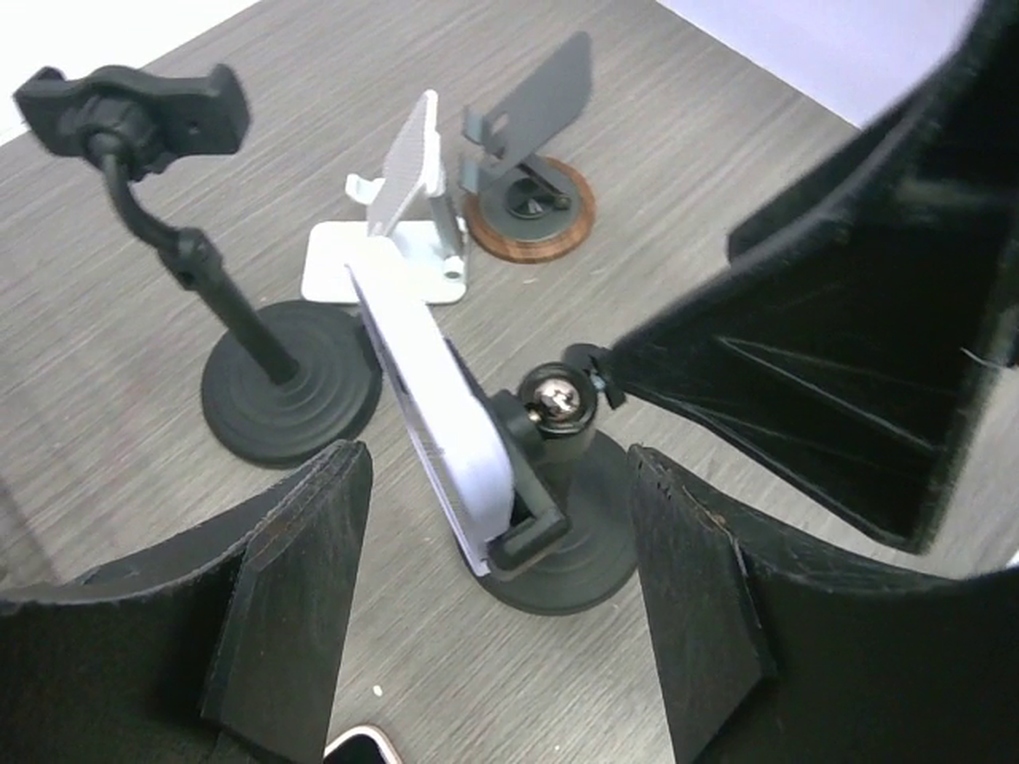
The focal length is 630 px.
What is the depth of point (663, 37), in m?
0.522
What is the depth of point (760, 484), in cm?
36.6
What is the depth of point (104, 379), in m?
0.402
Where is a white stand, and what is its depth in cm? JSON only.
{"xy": [411, 171], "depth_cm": 33.1}
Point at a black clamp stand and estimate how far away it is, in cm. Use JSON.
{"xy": [529, 210], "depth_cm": 43.3}
